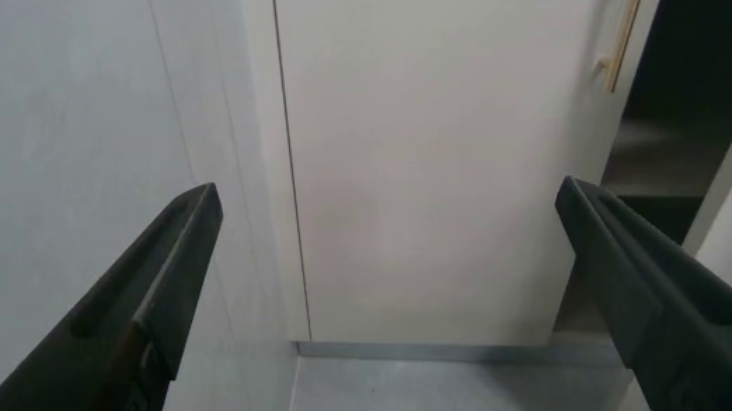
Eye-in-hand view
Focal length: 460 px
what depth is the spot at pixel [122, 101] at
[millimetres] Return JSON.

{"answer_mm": 244}

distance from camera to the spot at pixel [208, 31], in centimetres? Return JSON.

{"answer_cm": 36.9}

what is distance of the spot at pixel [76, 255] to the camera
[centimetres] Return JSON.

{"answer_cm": 20.8}

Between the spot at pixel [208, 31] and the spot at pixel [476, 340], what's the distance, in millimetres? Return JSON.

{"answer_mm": 624}

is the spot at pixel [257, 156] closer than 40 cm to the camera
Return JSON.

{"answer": false}

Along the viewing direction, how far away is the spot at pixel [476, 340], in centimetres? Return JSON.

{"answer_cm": 76.3}

